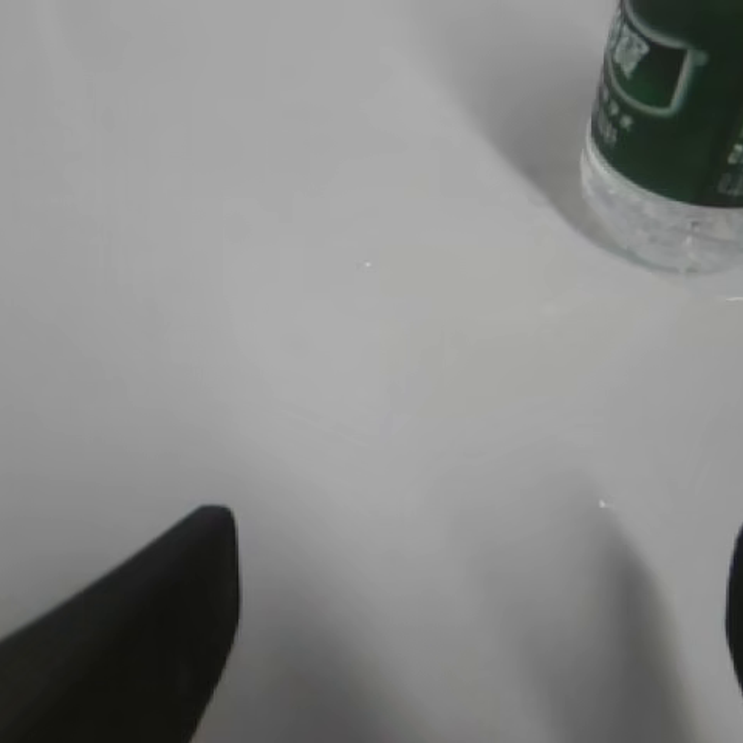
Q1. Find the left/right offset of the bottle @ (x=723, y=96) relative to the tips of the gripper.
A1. 4.2cm to the right, more or less.

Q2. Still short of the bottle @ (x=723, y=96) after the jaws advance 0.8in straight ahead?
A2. yep

